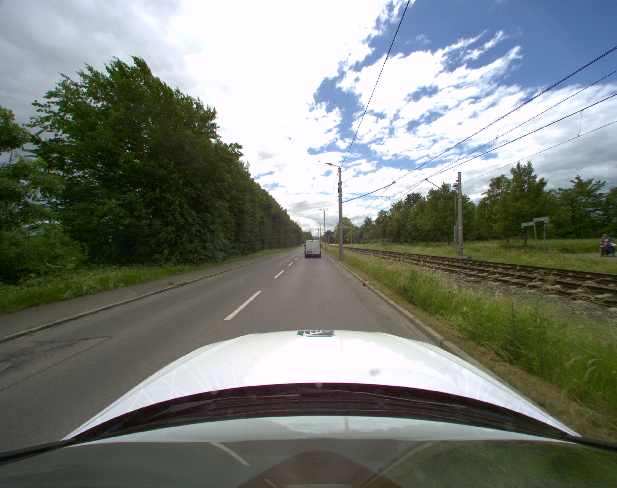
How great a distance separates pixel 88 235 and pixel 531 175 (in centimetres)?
3796

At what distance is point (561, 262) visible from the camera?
525 inches

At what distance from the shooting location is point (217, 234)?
19475mm

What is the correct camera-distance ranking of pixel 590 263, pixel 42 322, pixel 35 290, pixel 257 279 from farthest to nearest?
pixel 590 263, pixel 257 279, pixel 35 290, pixel 42 322

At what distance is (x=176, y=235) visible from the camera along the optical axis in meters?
15.1

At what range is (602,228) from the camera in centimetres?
3984

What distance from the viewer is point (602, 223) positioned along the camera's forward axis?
39630mm

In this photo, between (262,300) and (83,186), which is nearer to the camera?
(262,300)

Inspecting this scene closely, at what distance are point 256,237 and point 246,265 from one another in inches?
734

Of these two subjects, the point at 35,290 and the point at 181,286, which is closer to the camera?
the point at 35,290

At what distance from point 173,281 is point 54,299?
3.86 metres

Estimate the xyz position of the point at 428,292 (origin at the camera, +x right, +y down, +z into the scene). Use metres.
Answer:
(2.62, 1.11, 5.23)

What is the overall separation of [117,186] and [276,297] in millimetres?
13859

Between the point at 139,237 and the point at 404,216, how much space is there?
50460 mm

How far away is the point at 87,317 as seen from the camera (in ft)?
17.9

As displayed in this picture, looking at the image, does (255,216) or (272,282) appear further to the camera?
(255,216)

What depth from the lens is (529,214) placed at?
2391 centimetres

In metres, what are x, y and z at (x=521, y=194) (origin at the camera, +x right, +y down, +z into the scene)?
(21.87, -4.99, 24.16)

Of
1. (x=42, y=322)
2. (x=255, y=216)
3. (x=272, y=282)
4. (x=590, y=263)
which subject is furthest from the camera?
(x=255, y=216)

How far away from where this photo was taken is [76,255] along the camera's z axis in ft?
30.7

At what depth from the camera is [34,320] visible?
204 inches

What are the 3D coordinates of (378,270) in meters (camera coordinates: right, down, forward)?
(2.62, 1.11, 9.24)

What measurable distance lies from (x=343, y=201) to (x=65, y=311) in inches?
756
